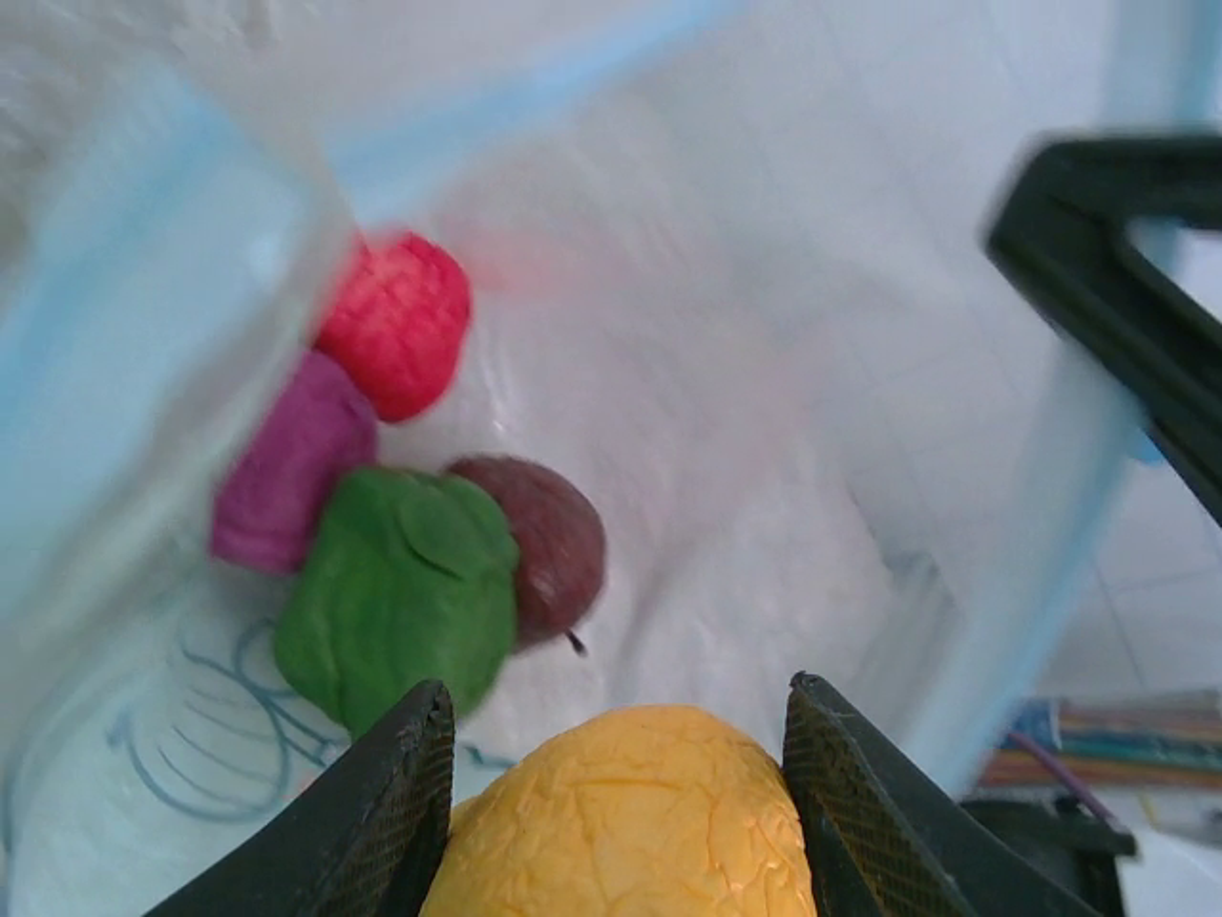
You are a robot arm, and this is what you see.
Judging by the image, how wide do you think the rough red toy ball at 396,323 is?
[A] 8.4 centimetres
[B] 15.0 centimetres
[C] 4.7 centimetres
C
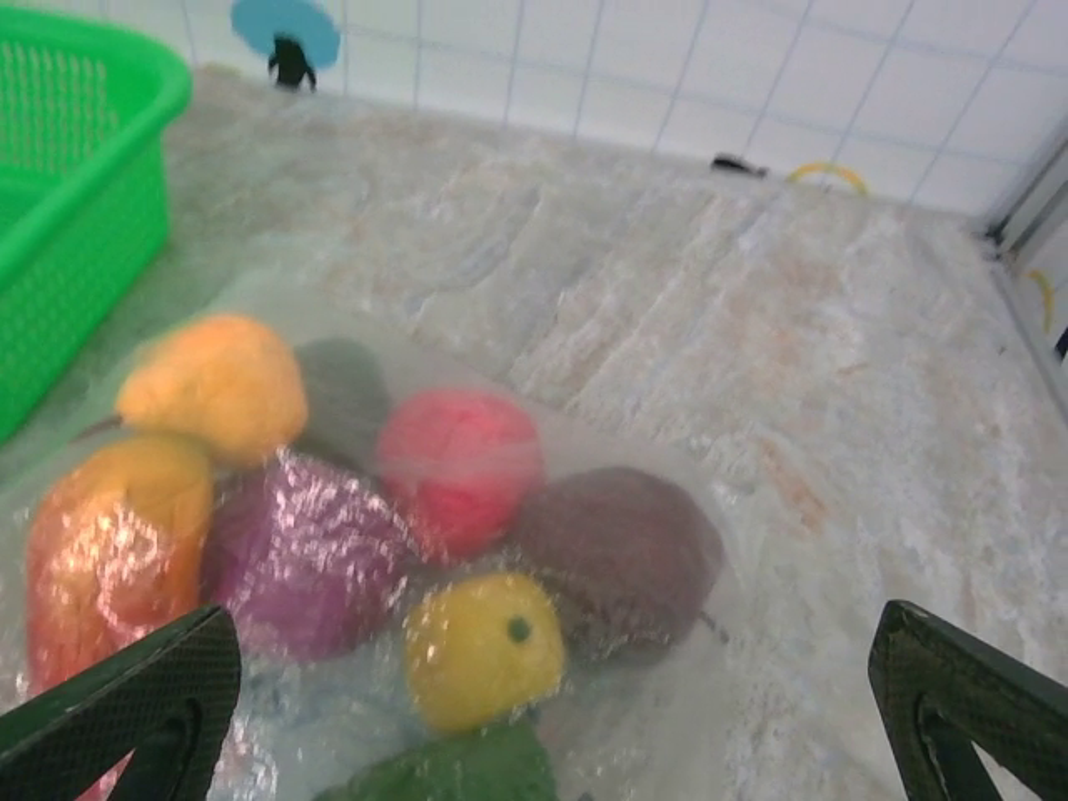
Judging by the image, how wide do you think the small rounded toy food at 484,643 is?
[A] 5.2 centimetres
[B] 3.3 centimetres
A
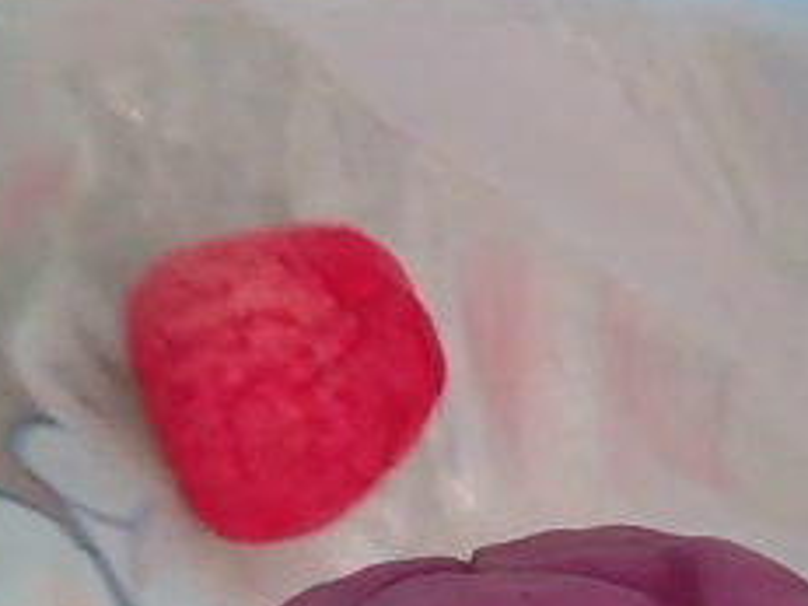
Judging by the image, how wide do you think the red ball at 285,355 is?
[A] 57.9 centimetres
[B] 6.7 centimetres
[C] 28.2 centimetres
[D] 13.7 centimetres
B
